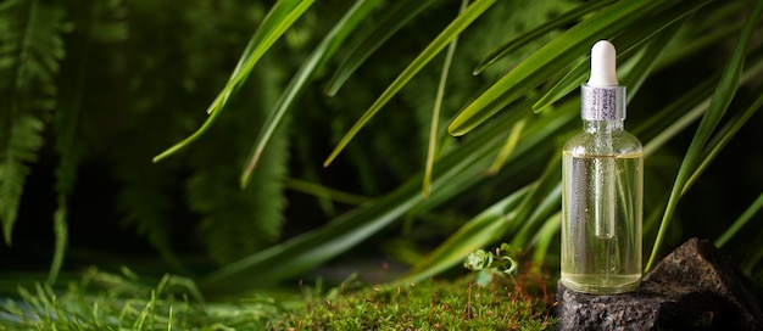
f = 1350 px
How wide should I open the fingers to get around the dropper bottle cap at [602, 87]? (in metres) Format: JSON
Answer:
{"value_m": 0.017}
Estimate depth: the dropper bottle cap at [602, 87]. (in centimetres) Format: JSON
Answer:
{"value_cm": 53.2}
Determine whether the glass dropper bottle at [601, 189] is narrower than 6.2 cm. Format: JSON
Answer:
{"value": true}
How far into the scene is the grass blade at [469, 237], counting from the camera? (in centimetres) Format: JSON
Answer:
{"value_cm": 67.2}
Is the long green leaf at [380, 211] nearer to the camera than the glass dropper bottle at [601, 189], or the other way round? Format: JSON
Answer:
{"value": "glass dropper bottle"}
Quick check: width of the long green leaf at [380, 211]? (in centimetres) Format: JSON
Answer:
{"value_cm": 1.3}
